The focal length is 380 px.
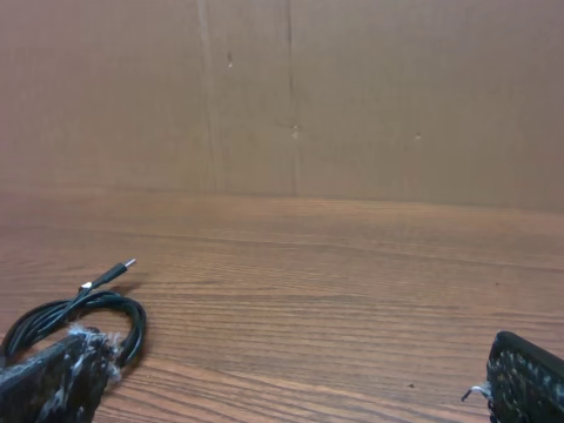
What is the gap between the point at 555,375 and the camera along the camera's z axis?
6.8cm

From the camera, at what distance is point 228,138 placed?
0.655m

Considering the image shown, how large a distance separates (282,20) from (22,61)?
49.0cm

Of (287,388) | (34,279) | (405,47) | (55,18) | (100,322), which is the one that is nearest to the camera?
(287,388)

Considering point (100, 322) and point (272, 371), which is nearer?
point (272, 371)

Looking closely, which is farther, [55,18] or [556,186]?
[55,18]

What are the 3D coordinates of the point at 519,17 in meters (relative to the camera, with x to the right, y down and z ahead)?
(0.309, -0.253, 0.472)

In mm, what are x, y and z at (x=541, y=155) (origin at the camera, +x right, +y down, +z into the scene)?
(377, -81, 528)

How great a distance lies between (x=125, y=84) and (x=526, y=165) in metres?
0.661

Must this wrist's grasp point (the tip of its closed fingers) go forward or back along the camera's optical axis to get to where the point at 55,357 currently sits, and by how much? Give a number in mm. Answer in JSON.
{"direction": "back", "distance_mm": 18}

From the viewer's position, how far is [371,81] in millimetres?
555

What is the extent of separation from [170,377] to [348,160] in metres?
0.413

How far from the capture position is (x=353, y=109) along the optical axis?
1.898 feet

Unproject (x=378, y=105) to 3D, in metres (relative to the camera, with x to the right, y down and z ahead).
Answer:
(0.147, -0.160, 0.565)

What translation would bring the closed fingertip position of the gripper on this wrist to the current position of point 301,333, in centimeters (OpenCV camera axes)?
(1.3, 8.1, 26.7)

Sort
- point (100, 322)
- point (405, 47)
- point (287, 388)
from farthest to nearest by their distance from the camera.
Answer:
point (405, 47) > point (100, 322) > point (287, 388)

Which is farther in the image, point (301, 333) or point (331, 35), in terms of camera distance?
point (331, 35)

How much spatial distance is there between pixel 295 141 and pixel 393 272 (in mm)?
283

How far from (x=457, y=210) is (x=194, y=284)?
1.313 feet

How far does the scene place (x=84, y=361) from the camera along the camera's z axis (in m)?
0.083

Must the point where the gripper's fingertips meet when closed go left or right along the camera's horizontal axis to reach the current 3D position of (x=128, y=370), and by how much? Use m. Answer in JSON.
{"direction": "left", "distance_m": 0.138}

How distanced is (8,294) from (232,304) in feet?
0.880

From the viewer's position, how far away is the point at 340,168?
0.621 metres

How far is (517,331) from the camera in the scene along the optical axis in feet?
1.106

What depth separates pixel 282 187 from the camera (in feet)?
2.178

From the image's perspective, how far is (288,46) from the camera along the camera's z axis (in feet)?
1.867

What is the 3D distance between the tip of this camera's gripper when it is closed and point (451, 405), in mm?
247
